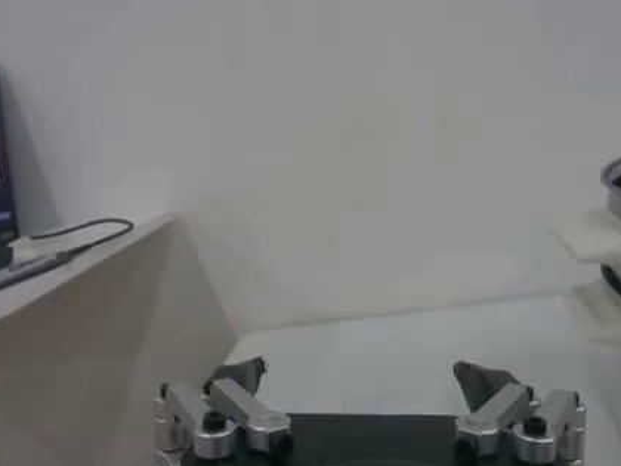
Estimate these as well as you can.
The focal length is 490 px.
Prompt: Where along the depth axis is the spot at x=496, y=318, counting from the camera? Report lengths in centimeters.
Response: approximately 60.4 cm

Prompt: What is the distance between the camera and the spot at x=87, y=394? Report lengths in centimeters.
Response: approximately 83.6 cm

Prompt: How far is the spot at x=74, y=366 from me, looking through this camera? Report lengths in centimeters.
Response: approximately 82.8 cm

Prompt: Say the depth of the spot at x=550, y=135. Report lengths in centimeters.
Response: approximately 60.5 cm

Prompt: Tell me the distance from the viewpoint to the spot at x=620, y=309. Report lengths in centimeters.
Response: approximately 31.1 cm

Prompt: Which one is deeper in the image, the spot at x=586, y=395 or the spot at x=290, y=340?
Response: the spot at x=290, y=340

